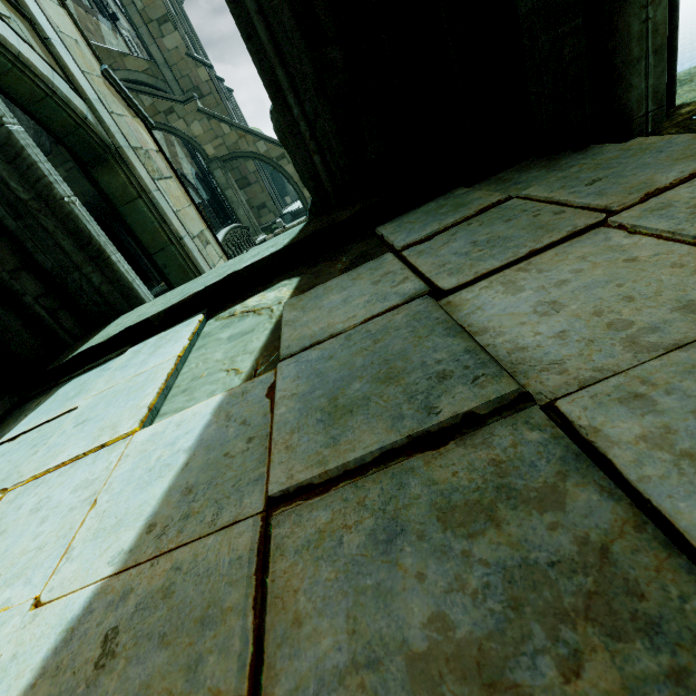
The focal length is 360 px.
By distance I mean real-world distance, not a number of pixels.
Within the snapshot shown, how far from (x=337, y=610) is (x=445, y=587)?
0.23 metres

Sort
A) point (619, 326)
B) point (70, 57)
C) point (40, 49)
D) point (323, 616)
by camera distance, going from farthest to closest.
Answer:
point (70, 57), point (40, 49), point (619, 326), point (323, 616)

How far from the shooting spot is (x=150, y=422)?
1.92m

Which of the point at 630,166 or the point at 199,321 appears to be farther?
the point at 199,321

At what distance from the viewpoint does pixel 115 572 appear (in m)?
1.05

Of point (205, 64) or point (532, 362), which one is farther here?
point (205, 64)

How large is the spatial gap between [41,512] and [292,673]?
4.98 feet

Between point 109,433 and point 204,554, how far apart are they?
130cm

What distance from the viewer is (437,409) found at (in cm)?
101

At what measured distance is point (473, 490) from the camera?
820 mm

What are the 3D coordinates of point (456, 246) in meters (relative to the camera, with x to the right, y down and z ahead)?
(0.61, -0.57, 2.00)

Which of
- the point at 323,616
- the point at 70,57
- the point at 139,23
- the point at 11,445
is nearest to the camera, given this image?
the point at 323,616

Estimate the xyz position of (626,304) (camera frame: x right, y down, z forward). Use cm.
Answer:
(87, -14, 111)

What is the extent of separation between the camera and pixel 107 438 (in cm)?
186

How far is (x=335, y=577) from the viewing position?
789 millimetres

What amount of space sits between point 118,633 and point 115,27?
38.7 m

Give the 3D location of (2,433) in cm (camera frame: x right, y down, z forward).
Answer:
(-276, 68, 285)

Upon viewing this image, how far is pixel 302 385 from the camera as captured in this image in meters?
1.42

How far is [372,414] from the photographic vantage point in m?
1.11

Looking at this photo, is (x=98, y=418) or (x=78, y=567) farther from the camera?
(x=98, y=418)

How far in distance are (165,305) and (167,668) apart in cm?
318

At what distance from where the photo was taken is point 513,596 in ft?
2.07

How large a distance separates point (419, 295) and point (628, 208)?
38.3 inches
